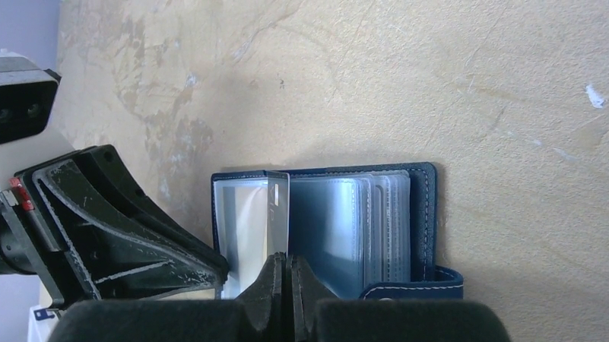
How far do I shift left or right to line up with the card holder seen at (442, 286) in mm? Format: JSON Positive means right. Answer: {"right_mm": 55}
